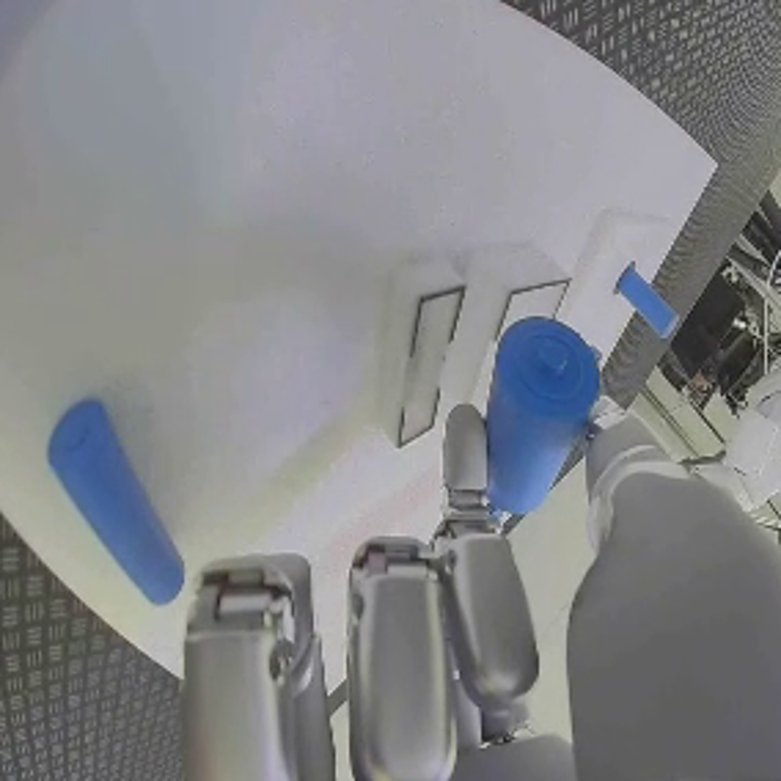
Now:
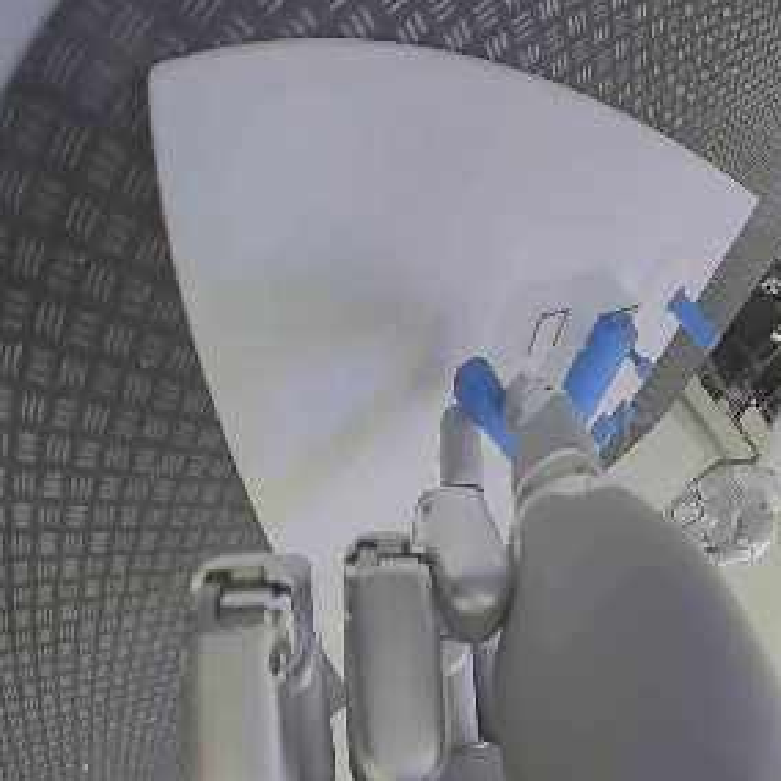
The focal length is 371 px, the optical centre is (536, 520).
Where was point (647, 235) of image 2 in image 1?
[583, 192]
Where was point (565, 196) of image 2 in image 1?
[452, 129]
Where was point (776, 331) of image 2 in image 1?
[737, 318]
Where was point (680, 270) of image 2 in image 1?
[627, 240]
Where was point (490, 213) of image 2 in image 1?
[333, 155]
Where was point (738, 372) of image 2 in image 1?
[701, 361]
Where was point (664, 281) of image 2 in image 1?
[608, 254]
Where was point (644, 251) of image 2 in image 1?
[582, 214]
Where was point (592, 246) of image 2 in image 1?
[505, 202]
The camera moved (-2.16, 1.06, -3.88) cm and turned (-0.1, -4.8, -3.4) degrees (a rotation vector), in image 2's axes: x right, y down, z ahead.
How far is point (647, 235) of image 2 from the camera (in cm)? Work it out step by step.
Match in image 1: (583, 192)
Lens distortion: too large to triangulate
Estimated depth ≈ 17.4 cm
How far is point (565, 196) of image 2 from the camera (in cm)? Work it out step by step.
Match in image 1: (452, 129)
Lens distortion: too large to triangulate
Estimated depth ≈ 11.7 cm
